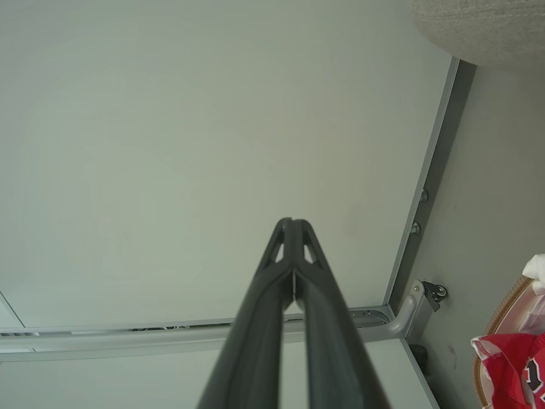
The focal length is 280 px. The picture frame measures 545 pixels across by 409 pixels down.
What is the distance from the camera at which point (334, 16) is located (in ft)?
1.705

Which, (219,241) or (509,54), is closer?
(509,54)

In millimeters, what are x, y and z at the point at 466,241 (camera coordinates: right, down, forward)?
(466, 88, 640)

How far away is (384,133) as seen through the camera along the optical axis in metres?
0.639

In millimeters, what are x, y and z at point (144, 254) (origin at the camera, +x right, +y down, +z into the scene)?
(-345, 134, 762)

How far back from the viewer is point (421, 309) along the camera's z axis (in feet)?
2.710

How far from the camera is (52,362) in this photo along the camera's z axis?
0.734 metres

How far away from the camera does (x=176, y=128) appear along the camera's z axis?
2.003ft

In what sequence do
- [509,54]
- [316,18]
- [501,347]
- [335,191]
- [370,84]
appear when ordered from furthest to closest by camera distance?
[335,191] > [370,84] > [316,18] > [501,347] > [509,54]

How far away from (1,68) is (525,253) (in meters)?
1.061

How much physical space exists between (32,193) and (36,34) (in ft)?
1.140

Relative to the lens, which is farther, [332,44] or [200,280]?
[200,280]

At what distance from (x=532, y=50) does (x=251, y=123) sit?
19.54 inches

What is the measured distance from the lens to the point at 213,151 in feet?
2.104

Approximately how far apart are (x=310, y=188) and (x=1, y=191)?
28.60 inches

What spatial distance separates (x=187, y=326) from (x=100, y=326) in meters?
0.271

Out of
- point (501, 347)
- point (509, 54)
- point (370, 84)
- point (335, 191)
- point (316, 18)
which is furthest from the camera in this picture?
point (335, 191)

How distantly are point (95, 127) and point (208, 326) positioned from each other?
637mm

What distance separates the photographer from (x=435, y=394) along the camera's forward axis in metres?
0.766

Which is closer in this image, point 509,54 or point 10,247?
point 509,54

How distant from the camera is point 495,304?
561 millimetres

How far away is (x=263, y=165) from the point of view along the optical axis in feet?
2.177

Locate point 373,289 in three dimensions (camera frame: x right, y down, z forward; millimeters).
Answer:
(332, 278, 896)
